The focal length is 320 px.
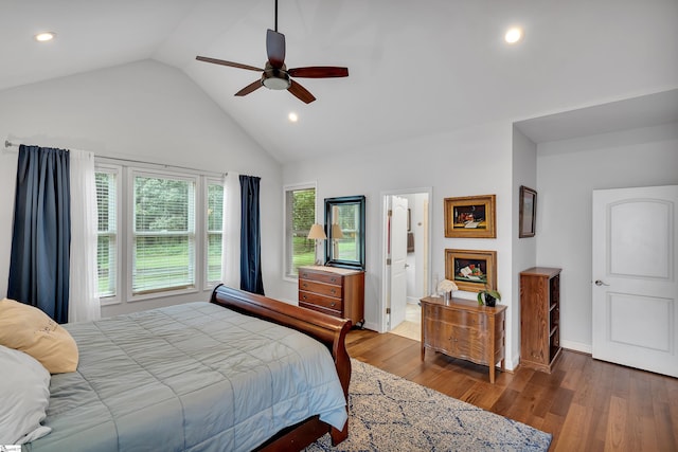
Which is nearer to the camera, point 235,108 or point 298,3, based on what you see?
point 298,3

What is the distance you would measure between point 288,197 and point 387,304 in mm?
2645

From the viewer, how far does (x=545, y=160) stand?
4.09 m

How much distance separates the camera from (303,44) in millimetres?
3328

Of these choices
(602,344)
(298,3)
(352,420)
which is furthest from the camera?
(602,344)

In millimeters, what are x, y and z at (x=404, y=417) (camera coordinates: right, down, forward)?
(504, 1484, 2482)

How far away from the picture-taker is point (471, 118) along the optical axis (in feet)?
11.6

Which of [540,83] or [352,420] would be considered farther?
[540,83]

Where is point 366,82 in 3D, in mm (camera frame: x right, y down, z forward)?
(299, -1593, 3545)

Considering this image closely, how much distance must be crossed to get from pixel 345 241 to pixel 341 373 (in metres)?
2.89

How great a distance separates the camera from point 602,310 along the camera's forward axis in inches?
140

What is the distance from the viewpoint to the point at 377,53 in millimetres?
3158

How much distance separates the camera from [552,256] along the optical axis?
4.07 m

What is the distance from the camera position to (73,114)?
11.9 ft

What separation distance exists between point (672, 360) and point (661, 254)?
1.05 m

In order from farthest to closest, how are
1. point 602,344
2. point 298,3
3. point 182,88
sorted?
point 182,88
point 602,344
point 298,3

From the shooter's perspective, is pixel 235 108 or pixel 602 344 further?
pixel 235 108

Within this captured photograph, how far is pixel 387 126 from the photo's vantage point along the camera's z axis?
4.12m

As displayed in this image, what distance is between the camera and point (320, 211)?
5297 mm

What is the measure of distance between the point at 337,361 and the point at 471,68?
2.83 m

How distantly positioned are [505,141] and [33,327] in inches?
162

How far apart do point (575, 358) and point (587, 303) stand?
2.19 feet

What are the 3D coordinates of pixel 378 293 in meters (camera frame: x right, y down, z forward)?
(0.56, 0.96, 4.53)
